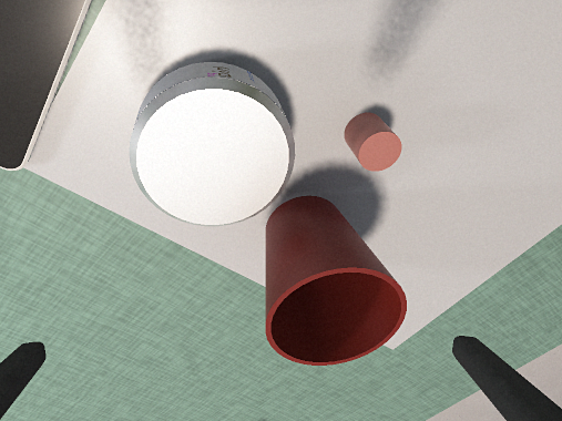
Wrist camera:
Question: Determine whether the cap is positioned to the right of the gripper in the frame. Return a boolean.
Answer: true

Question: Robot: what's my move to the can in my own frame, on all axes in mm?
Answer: left 18 mm, up 42 mm, forward 109 mm

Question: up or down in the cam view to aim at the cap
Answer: up

